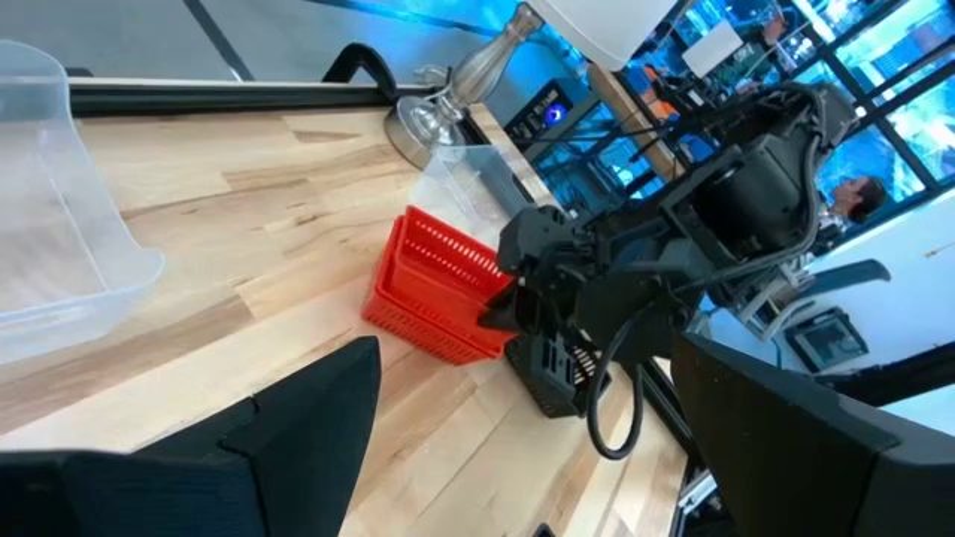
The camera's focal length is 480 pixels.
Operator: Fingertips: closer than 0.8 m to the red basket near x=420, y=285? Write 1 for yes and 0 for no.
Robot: 1
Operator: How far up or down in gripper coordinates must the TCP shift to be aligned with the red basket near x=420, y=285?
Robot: 0.118 m down
